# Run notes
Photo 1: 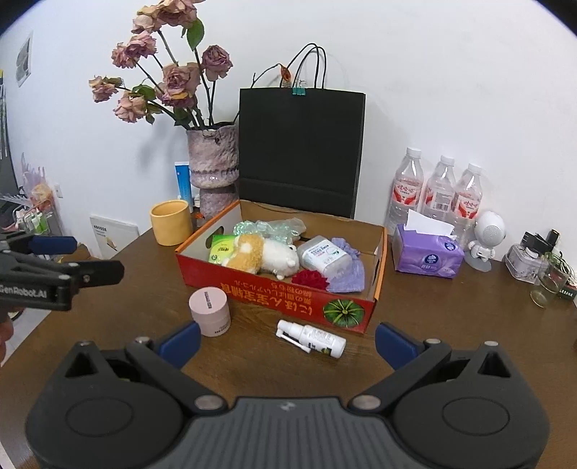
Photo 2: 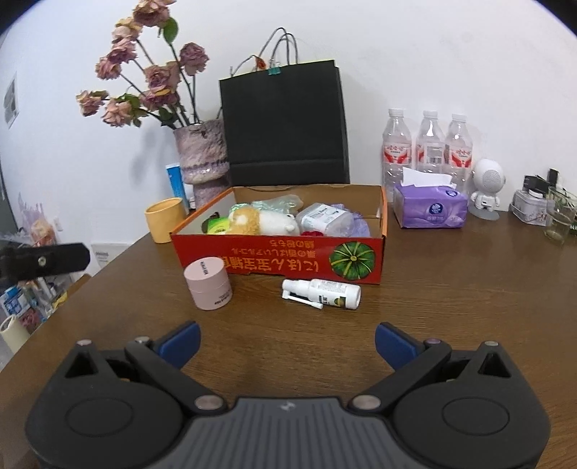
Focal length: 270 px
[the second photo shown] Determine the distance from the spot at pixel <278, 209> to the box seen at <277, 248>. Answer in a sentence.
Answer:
As the crow flies, the spot at pixel <278, 209> to the box seen at <277, 248> is 0.154 m.
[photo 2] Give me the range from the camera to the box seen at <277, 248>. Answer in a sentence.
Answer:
The camera is separated from the box seen at <277, 248> by 0.358 m.
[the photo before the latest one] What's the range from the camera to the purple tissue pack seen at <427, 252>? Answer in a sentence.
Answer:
From where the picture was taken, the purple tissue pack seen at <427, 252> is about 0.469 m away.
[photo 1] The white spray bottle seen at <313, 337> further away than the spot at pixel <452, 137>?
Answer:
no
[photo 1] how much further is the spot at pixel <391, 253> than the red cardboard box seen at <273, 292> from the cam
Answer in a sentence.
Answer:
The range offset of the spot at pixel <391, 253> beyond the red cardboard box seen at <273, 292> is 0.173 m.
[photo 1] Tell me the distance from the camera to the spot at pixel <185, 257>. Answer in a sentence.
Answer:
The distance between the lens and the spot at pixel <185, 257> is 0.418 m.
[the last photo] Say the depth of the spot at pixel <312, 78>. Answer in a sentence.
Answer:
Measured from the camera, the spot at pixel <312, 78> is 0.419 m away.
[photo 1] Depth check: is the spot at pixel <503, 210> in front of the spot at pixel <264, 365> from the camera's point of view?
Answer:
no
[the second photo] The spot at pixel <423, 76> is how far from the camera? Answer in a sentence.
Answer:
From the lens, the spot at pixel <423, 76> is about 0.435 m away.
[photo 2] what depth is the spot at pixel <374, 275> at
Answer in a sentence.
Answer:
The spot at pixel <374, 275> has a depth from the camera of 0.338 m.
